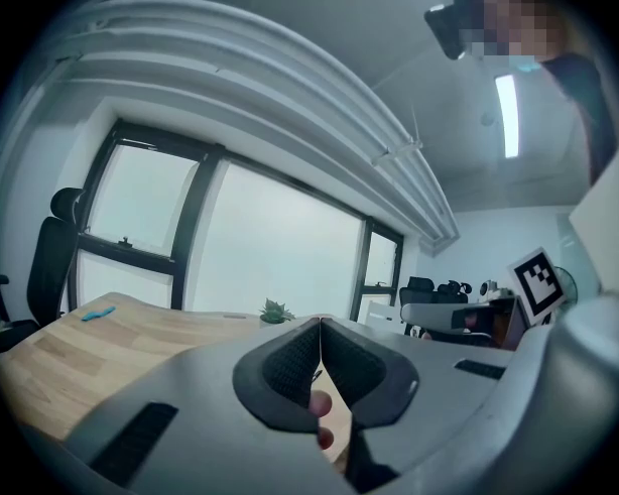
How much deeper does pixel (442, 212) sit in the image than pixel (353, 177)? 0.31 metres
Straight-line distance, pixel (402, 242) to pixel (200, 208)? 2.53 metres
Which is farther away in this picture, pixel (200, 208) or pixel (432, 274)? pixel (432, 274)
